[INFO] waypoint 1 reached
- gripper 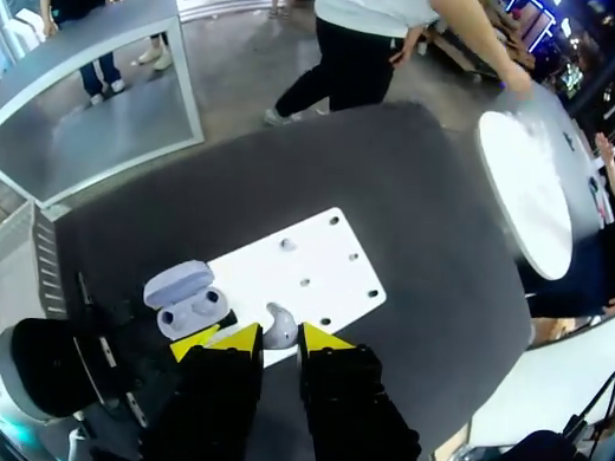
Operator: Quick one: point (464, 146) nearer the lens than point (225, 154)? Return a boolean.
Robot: false
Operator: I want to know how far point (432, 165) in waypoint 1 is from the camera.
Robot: roughly 446 mm
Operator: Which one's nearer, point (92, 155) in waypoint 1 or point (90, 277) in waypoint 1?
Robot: point (90, 277) in waypoint 1
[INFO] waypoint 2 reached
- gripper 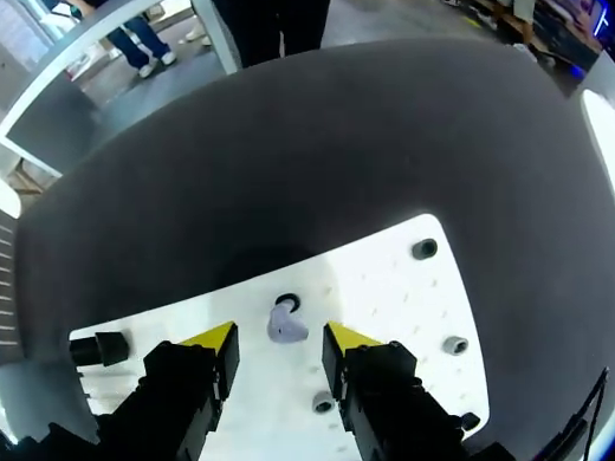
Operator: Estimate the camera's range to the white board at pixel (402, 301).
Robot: roughly 122 mm
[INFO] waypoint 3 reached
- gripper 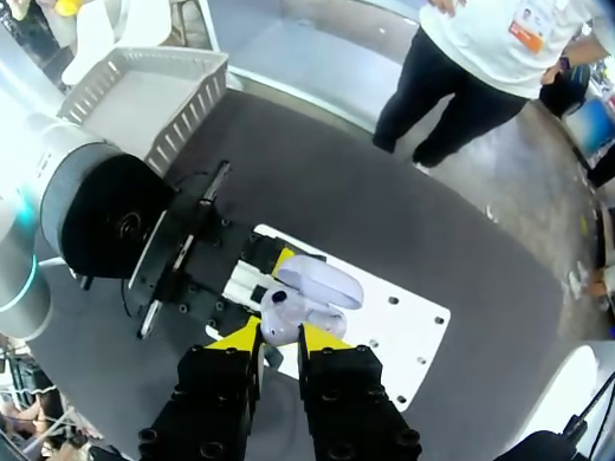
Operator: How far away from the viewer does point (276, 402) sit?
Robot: roughly 262 mm
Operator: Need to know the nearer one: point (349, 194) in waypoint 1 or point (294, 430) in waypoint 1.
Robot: point (294, 430) in waypoint 1
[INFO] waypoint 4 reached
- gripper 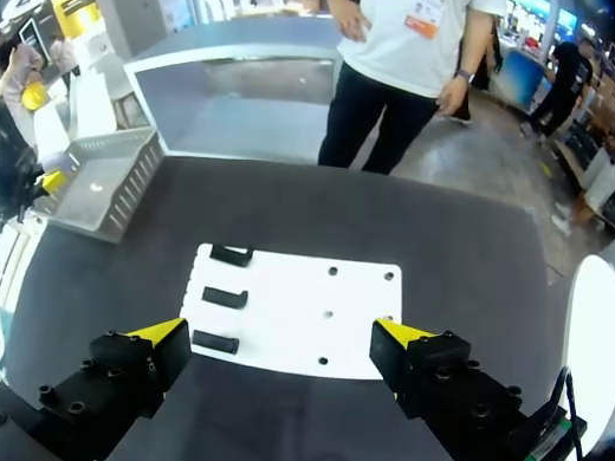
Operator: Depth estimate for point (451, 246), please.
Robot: roughly 357 mm
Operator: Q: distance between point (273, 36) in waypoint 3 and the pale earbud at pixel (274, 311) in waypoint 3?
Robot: roughly 1724 mm
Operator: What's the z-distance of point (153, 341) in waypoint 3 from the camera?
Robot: roughly 267 mm
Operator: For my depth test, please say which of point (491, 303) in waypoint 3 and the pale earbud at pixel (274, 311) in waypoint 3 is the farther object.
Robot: point (491, 303) in waypoint 3
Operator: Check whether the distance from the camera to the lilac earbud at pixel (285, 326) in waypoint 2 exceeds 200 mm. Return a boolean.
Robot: false
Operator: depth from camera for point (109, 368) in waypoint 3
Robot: roughly 247 mm
